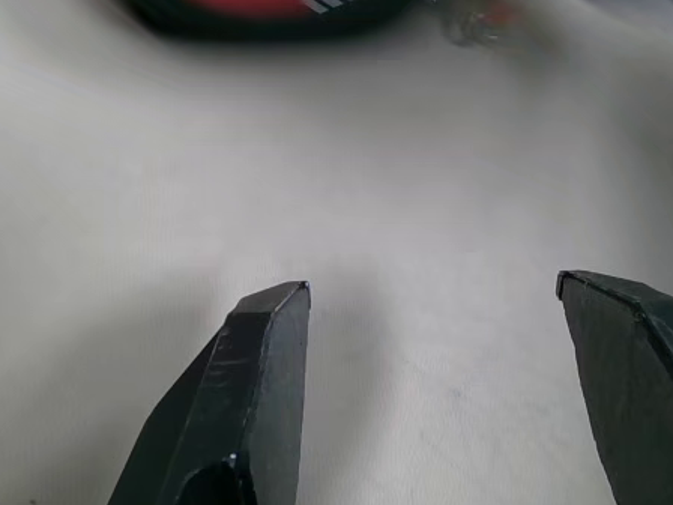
which is nearer, the point at (159, 409) or the point at (253, 278) Answer: The point at (159, 409)
How far from the camera would you say the point at (516, 466) is? Answer: Approximately 5.5 in
Which object lies further away from the lens, the point at (214, 266) or the point at (141, 469)? Answer: The point at (214, 266)
